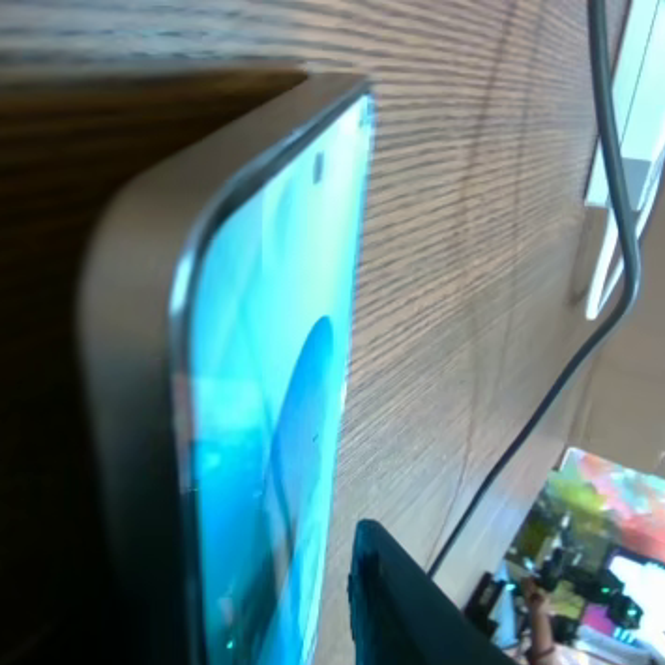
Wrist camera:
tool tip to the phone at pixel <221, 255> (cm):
5.8
